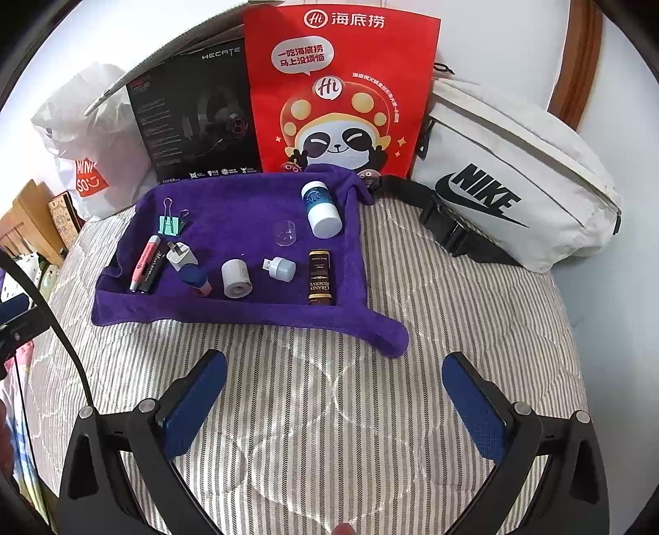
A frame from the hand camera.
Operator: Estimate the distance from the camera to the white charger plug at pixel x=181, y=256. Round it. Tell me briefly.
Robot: Looks like 25 cm.
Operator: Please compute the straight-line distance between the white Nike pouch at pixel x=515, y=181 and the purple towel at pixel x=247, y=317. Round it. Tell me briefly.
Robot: About 34 cm, straight-line.
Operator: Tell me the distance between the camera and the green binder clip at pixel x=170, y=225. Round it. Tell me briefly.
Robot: It's 30 cm away.
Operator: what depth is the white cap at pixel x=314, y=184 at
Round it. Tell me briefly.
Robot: It's 31 cm away.
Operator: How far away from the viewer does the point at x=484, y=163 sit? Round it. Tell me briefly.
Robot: Its depth is about 26 cm.
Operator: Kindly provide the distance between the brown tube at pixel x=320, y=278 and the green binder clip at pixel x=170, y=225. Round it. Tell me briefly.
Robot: Just about 23 cm.
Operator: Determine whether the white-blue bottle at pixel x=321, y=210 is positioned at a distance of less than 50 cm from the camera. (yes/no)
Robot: yes
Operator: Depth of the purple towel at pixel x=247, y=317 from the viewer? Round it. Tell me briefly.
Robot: I'd estimate 22 cm.
